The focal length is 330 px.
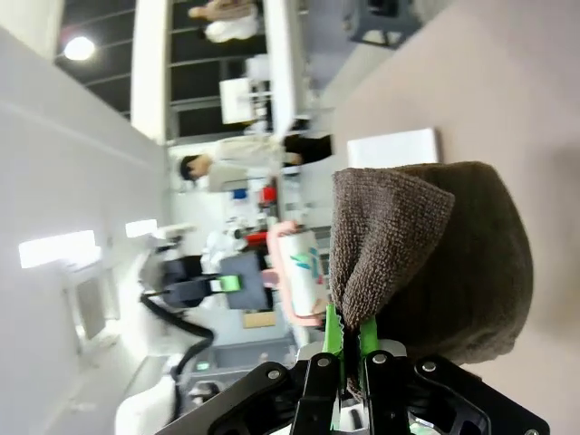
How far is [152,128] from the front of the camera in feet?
16.956

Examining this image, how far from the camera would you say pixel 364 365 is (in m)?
0.098

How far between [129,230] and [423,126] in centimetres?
381.5

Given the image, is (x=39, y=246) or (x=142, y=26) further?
(x=142, y=26)

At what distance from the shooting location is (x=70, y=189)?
2387mm

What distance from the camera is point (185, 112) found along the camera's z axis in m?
5.587

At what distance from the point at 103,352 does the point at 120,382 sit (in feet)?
1.419

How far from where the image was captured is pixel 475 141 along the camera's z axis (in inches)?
11.74

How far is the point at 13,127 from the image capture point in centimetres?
158.3

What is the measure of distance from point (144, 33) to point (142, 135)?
2.207 metres

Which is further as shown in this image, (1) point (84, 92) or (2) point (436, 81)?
(1) point (84, 92)

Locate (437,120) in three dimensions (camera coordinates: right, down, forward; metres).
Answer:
(0.186, -0.130, 0.362)

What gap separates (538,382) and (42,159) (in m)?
2.760

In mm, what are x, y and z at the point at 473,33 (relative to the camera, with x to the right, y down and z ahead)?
(192, -199, 258)

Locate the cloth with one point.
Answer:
(435, 263)

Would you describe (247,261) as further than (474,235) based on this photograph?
Yes

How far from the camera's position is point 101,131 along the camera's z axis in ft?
10.012

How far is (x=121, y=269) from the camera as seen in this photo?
328.1 cm
